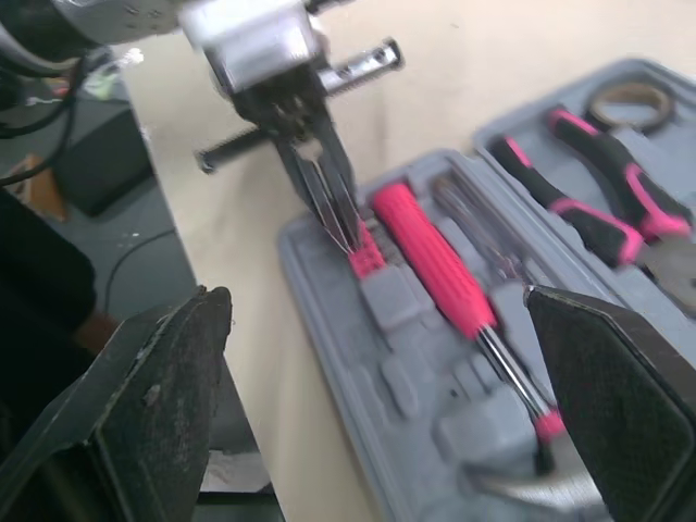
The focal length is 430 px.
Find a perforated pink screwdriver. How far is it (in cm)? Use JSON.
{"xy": [448, 280], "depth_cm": 20.6}
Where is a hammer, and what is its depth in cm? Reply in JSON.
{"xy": [472, 320], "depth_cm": 19.6}
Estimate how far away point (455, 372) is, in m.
0.193
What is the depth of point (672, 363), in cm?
6.2
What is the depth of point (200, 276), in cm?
27.4
